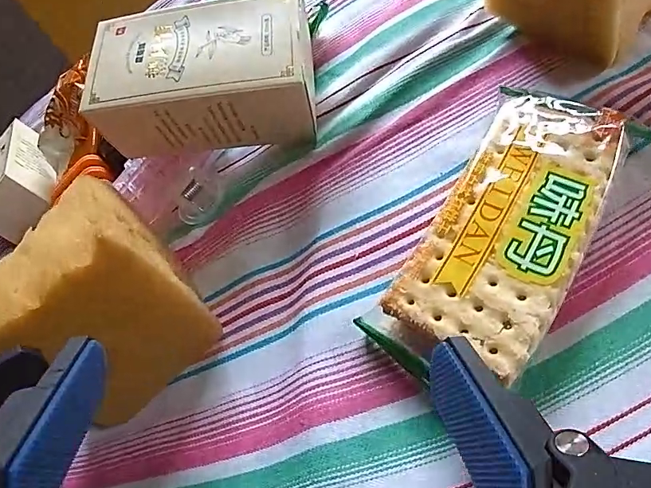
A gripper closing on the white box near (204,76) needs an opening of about 6.4 cm.
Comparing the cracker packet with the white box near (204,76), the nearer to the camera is the cracker packet.
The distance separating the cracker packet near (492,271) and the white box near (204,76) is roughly 12.7 cm.
